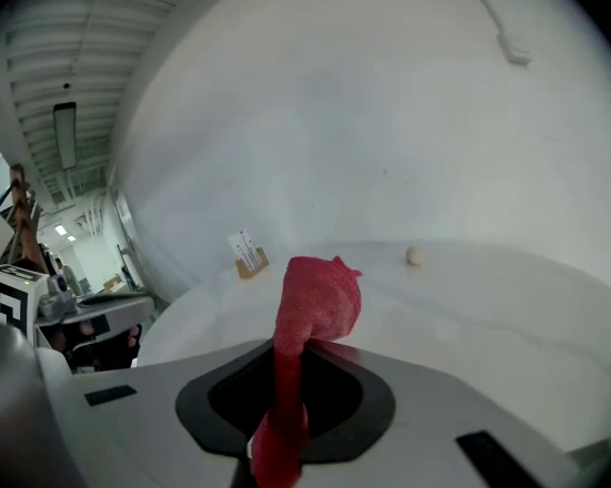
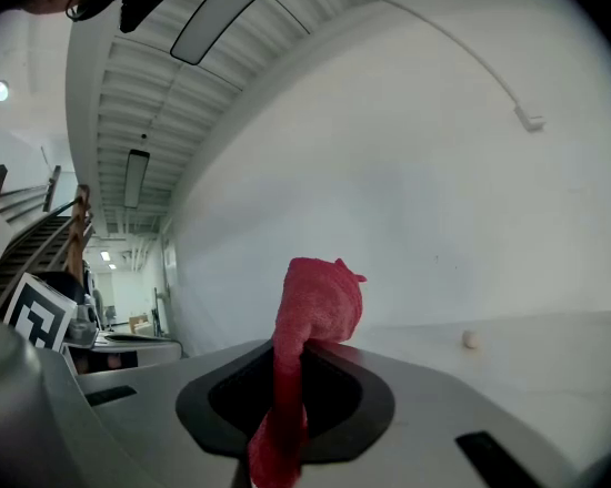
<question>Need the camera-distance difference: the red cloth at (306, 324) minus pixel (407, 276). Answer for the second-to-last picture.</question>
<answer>Roughly -23.0 centimetres.</answer>
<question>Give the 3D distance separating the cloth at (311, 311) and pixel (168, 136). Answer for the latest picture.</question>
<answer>My estimate is 202.6 centimetres.</answer>
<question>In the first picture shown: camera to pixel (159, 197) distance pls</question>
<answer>I'd say 95.6 centimetres.</answer>
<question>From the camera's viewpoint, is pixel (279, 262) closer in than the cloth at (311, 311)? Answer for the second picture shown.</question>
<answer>no</answer>
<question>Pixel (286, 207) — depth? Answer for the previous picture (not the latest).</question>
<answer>I'd say 59.8 centimetres.</answer>
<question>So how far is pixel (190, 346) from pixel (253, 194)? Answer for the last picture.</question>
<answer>approx 205.4 centimetres</answer>
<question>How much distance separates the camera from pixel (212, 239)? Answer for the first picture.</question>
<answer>Estimated at 85.1 centimetres.</answer>
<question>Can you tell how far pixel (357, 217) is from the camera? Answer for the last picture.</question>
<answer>Estimated at 57.4 centimetres.</answer>
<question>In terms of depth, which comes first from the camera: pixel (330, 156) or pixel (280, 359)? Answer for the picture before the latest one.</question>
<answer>Pixel (280, 359) is closest.</answer>
